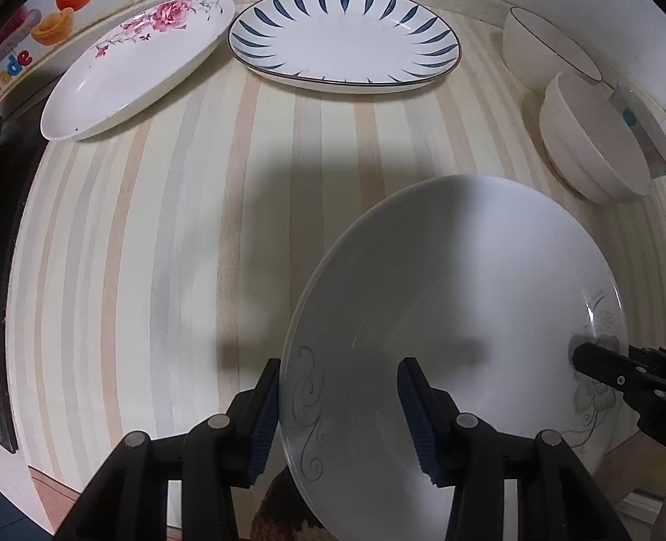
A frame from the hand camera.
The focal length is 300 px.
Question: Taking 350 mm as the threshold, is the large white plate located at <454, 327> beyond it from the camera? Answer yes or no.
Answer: No

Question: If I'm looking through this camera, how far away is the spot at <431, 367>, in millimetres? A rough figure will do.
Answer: The camera depth at the spot at <431, 367> is 146 mm.

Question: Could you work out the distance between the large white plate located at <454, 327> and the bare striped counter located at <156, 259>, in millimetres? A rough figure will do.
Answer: Between the large white plate located at <454, 327> and the bare striped counter located at <156, 259>, the distance is 192 mm.

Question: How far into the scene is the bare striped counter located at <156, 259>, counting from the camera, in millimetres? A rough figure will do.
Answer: The estimated depth of the bare striped counter located at <156, 259> from the camera is 177 mm.

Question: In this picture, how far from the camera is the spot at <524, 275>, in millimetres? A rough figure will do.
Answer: The distance between the camera and the spot at <524, 275> comes out to 147 mm.

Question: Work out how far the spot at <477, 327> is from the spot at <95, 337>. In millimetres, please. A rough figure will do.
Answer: The 3D distance between the spot at <477, 327> and the spot at <95, 337> comes to 254 mm.

